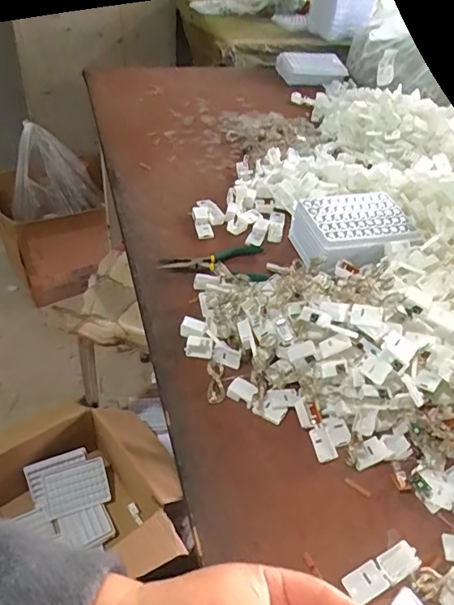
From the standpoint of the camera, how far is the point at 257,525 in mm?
357

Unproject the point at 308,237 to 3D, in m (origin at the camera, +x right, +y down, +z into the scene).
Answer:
(0.098, -0.079, 0.570)

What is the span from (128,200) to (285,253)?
0.719 ft

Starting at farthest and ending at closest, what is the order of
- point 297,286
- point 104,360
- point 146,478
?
point 104,360 > point 146,478 > point 297,286

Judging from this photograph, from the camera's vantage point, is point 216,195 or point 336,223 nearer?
point 336,223

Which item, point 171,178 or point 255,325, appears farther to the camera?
point 171,178

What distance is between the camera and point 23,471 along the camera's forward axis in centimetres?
103.3

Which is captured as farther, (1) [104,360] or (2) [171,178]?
(1) [104,360]

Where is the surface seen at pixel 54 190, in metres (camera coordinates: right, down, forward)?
(-0.521, -0.337, 1.431)

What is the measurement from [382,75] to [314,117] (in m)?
0.221

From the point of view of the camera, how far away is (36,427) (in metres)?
1.071

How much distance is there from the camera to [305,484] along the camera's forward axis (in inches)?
15.10

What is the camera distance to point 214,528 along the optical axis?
35.3 centimetres

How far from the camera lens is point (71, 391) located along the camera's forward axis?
1324 mm

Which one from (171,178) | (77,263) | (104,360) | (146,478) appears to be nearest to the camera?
(171,178)

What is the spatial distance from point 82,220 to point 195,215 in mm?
939

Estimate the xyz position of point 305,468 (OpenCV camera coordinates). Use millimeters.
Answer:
(65, 137, 392)

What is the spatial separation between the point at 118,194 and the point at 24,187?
868 millimetres

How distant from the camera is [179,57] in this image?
1.667m

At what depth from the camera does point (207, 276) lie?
0.532 m

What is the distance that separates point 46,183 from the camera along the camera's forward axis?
1.372 metres

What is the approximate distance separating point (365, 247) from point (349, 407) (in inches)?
8.17

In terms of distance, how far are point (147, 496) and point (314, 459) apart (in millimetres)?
787
